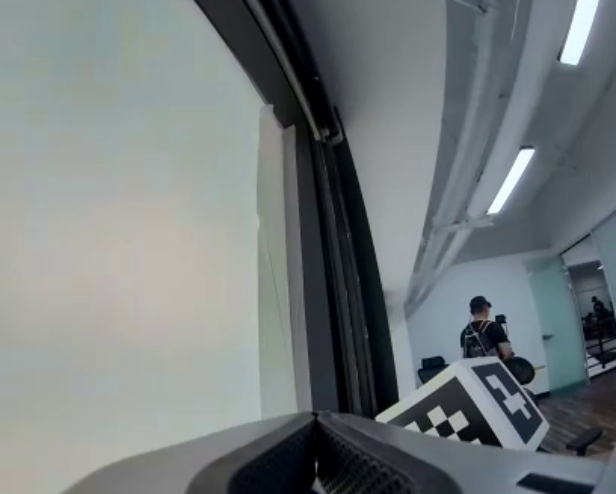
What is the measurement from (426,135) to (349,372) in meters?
0.621

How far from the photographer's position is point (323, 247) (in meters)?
0.316

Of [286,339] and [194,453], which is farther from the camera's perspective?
[286,339]

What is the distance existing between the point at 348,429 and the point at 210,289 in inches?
5.72

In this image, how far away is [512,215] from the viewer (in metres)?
2.669

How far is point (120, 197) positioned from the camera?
12.0 cm

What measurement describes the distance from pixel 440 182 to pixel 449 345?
2799 mm

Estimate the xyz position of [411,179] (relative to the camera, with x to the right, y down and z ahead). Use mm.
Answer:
(334, -233, 720)

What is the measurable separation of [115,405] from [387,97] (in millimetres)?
639

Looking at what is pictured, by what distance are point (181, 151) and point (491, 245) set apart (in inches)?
173.91

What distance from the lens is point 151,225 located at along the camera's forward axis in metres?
0.140

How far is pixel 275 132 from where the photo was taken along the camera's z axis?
0.404 m

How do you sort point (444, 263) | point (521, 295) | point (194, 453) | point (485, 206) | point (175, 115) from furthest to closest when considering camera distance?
1. point (521, 295)
2. point (444, 263)
3. point (485, 206)
4. point (175, 115)
5. point (194, 453)

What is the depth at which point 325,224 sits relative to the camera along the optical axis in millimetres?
332

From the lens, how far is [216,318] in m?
0.169

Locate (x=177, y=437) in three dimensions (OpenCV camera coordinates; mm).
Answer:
(-87, 117, 102)

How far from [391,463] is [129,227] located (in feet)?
0.571

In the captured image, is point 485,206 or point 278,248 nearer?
point 278,248

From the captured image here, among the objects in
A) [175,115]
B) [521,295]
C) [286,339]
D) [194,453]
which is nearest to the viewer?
[194,453]

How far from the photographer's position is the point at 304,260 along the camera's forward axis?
30.9cm

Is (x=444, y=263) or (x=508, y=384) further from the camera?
(x=444, y=263)

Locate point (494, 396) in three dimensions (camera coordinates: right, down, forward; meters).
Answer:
(0.100, 0.073, 0.082)

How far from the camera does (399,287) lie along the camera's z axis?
1924mm
